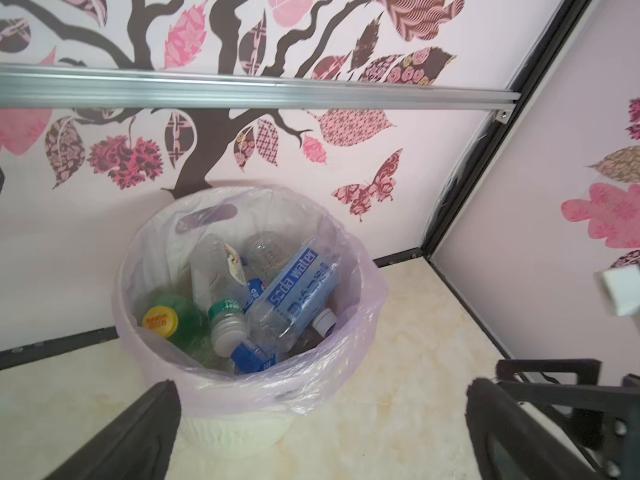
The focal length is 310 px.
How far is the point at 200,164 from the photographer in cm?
46.2

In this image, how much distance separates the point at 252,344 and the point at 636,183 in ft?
2.165

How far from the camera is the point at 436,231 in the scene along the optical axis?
881 millimetres

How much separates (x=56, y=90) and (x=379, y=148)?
19.57 inches

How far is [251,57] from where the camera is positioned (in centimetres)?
38.4

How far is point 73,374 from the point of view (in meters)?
0.500

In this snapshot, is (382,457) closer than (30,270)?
No

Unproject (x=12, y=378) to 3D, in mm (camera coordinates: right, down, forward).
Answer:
(-472, 198, 479)

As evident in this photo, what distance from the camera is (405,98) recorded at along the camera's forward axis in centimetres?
48.8

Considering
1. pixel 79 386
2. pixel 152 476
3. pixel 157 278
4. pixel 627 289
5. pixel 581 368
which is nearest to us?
pixel 152 476

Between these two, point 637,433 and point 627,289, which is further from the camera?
point 627,289

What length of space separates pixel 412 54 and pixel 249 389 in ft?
1.648

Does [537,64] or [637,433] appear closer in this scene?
[637,433]

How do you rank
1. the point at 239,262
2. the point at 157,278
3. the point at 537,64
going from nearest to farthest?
the point at 157,278 → the point at 239,262 → the point at 537,64

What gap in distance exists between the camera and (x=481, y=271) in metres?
0.794

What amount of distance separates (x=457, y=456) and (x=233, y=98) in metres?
0.639

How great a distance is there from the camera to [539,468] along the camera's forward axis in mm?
69

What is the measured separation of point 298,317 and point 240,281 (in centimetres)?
10.7

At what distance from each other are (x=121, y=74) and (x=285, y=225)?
262mm

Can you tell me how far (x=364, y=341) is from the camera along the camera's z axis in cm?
31.1

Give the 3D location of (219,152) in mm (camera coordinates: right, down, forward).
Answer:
(-153, -126, 461)

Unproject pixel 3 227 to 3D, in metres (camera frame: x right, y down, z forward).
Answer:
(-0.412, -0.015, 0.396)

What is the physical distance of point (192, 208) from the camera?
401 mm
